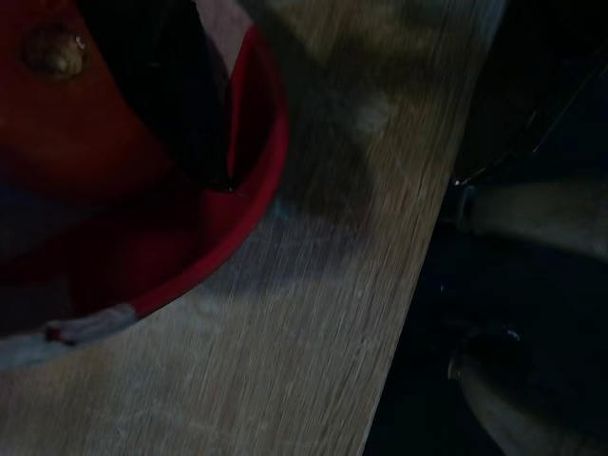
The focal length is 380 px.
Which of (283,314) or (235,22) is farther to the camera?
(283,314)

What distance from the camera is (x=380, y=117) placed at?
13.5cm

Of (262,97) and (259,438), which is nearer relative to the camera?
(262,97)

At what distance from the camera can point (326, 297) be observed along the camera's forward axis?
137mm

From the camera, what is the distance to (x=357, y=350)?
13.7 centimetres

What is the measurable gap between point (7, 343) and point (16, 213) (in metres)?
0.073

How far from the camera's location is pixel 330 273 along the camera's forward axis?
137 mm

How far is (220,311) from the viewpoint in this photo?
0.139 m

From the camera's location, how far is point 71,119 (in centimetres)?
11.6

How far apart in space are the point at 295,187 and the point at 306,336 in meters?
0.055

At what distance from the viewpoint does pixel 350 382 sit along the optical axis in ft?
0.452

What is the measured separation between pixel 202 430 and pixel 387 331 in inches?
3.15

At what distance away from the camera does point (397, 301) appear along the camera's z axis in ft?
0.447

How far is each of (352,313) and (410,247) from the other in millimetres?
32

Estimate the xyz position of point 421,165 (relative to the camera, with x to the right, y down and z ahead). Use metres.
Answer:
(0.043, -0.024, 0.134)

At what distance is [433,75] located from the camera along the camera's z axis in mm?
134

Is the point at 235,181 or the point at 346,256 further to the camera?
the point at 346,256

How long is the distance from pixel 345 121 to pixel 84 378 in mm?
140

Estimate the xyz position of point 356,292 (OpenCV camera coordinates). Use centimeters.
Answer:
(2.0, 2.1, 13.7)

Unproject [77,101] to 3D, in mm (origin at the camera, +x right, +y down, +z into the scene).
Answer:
(-71, -41, 116)

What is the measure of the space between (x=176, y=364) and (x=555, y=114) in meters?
0.140
